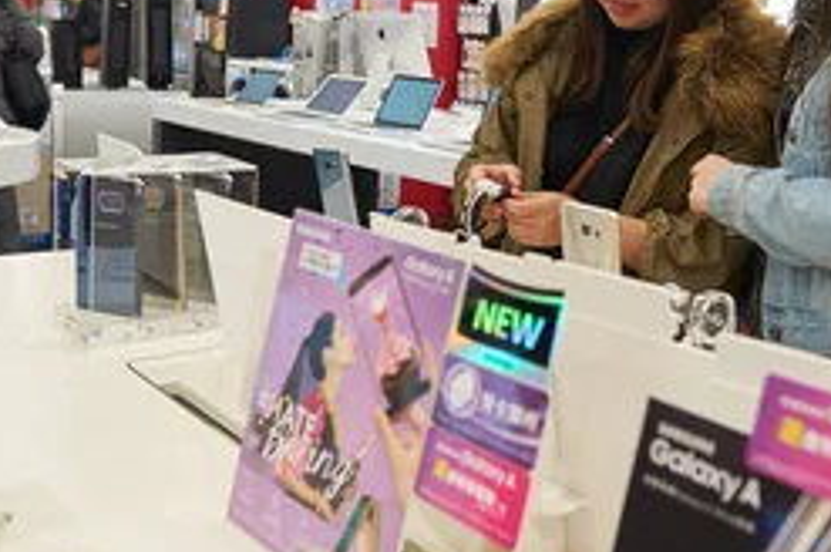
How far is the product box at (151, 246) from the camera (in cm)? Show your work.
Endpoints: (71, 202), (256, 202)
True size ≈ 27.8 cm
Size in the image = 256 - 71 = 185 px
Focal length ≈ 1010 px
Depth = focal length × true size / size in the image = 1010 × 27.8 / 185 = 151.8 cm
